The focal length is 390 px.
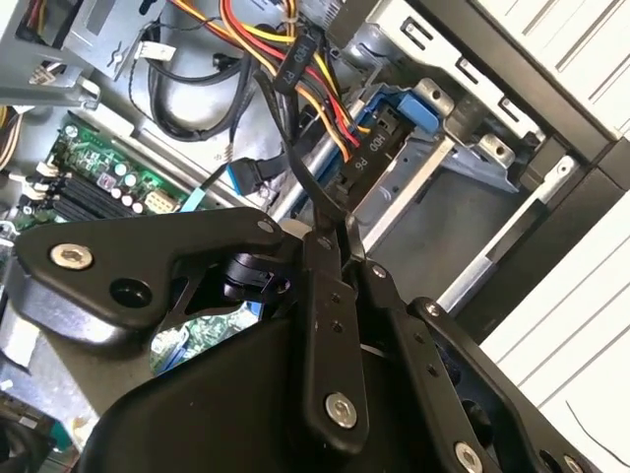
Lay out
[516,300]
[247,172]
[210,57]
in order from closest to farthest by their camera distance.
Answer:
[516,300] → [247,172] → [210,57]

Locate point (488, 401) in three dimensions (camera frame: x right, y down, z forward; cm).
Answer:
(4.3, 4.1, 9.5)

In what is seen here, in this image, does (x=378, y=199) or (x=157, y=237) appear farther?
(x=378, y=199)

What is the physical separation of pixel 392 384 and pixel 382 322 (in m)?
0.019

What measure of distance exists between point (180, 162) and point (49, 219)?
114 mm

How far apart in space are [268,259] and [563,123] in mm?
125

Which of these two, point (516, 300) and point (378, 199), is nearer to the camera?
point (516, 300)

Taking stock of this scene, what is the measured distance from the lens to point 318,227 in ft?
0.439

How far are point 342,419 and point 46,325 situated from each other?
52mm

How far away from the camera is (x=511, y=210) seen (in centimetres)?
16.7

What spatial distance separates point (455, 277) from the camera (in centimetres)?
17.3

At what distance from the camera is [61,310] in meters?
0.063

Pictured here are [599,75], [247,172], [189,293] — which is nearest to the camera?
[189,293]

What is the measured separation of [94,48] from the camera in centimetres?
23.3

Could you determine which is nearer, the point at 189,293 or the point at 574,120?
the point at 189,293

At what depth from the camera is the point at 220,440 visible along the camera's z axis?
0.189 ft

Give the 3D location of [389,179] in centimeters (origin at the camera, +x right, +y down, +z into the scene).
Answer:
(6.2, -4.7, 32.4)

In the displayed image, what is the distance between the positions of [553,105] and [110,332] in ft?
0.529

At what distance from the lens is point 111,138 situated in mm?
299

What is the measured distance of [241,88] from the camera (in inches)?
9.99

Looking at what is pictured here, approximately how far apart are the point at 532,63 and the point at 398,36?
0.163ft

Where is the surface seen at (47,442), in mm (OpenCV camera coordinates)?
(-222, 172, 321)

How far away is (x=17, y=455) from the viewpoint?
11.40 inches
